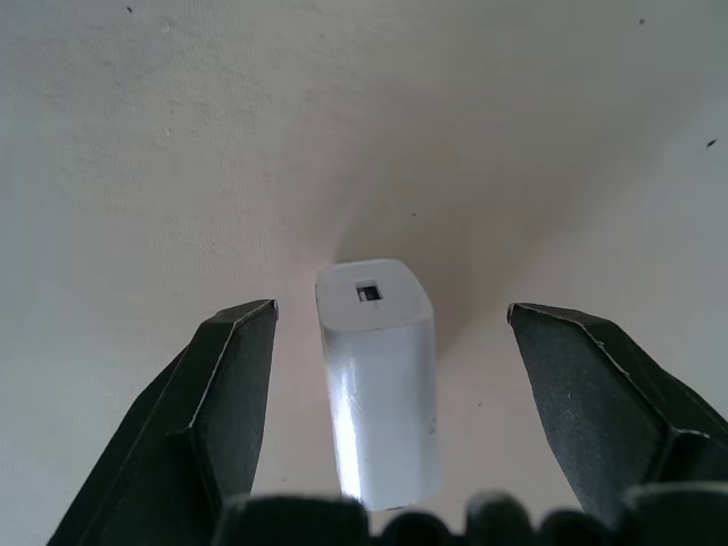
[request] In three-dimensional space, how far apart are the spot at pixel (334, 262) and the small square port at (369, 294)? No need to be exact. Write numbers in words.
[reply] Twenty-four millimetres.
[request] Distance of the spot at pixel (398, 319) from the lens? No need to be exact. Write numbers in words.
[reply] Ninety-three millimetres.
[request] the depth at the small square port at (369, 294)? No need to be exact. Write numbers in words.
[reply] One hundred two millimetres.
[request] I'd like the distance from the camera to the spot at pixel (334, 262). No need to be exact. Write numbers in words.
[reply] One hundred twenty-four millimetres.
[request] Is the spot at pixel (243, 346) at a shallower depth than the spot at pixel (206, 299)?
[reply] Yes.
